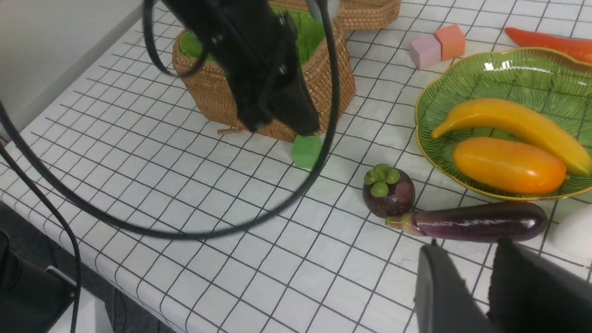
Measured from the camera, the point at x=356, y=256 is 51.2 centimetres away.
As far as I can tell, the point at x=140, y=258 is 59.3 centimetres from the camera.
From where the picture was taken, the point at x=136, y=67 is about 88.5 centimetres away.
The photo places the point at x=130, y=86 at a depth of 85.1 centimetres.
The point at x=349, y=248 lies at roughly 52.0 centimetres from the camera.
